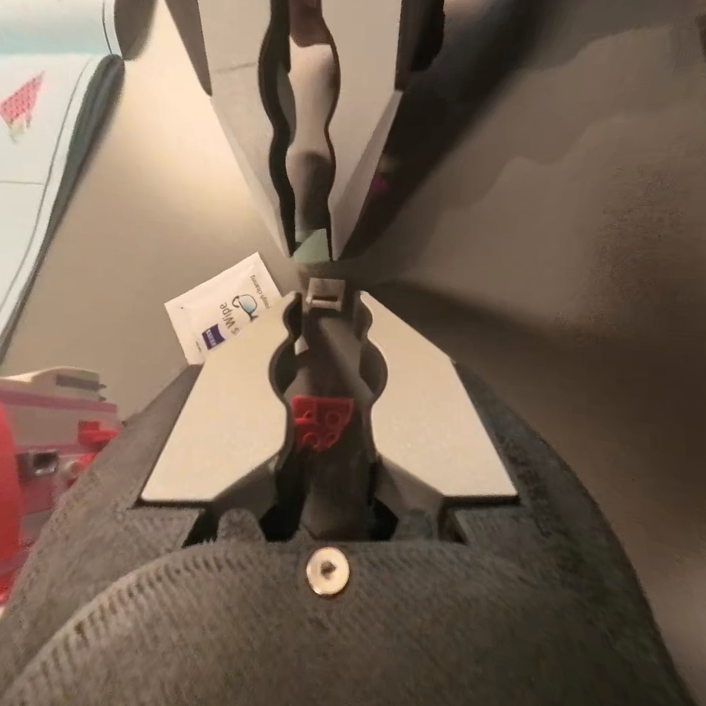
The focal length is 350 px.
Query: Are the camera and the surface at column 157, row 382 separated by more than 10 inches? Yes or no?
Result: No
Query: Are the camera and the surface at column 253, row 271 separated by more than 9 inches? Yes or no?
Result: No
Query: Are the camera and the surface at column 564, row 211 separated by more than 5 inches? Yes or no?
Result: Yes
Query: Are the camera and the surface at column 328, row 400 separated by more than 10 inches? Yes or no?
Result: No
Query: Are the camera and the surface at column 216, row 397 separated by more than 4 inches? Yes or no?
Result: No
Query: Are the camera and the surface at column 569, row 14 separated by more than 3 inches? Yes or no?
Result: Yes
